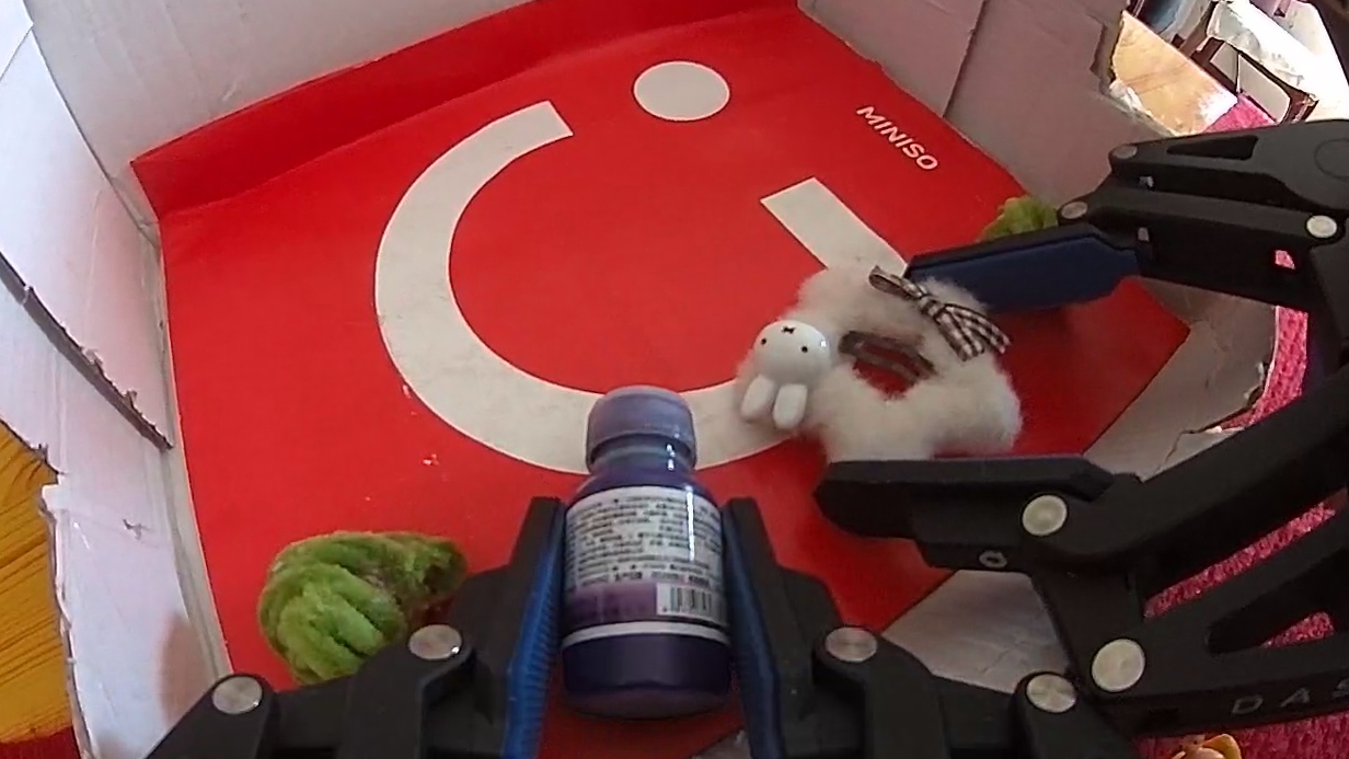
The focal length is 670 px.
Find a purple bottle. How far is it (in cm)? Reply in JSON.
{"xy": [644, 565], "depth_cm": 9.7}
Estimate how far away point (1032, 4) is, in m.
0.159
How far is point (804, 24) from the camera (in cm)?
23.5
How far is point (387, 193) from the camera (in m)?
0.179
